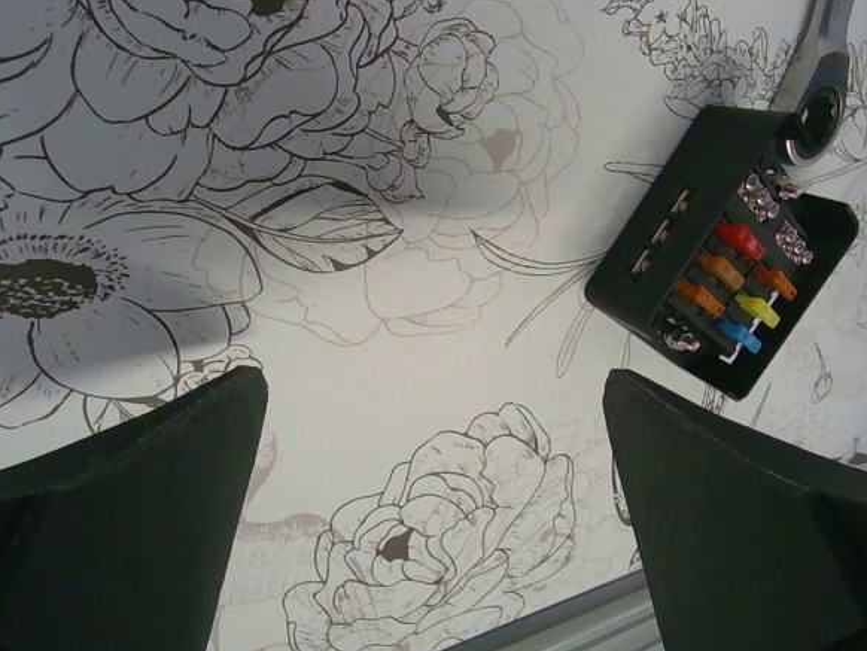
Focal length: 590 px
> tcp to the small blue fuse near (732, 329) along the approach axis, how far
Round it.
For the fingertips to be even with the small blue fuse near (732, 329), the arm must advance 6 centimetres.
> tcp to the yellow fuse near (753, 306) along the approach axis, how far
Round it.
For the fingertips to be even with the yellow fuse near (753, 306), the arm must advance 6 centimetres.
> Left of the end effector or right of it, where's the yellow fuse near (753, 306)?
Relative to the end effector, the yellow fuse near (753, 306) falls on the right.
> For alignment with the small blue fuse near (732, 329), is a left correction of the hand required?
no
